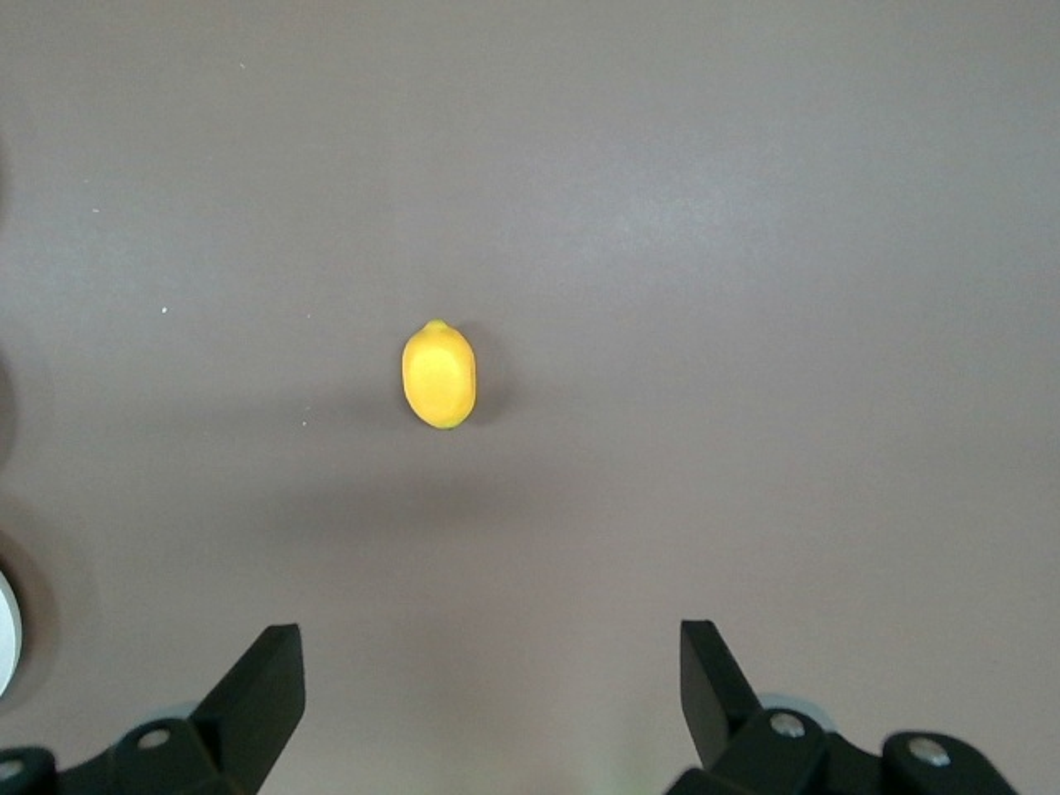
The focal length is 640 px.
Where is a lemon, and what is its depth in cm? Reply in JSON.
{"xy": [439, 356], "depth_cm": 51.5}
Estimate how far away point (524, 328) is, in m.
0.563
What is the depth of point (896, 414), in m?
0.563
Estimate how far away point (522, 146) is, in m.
0.536
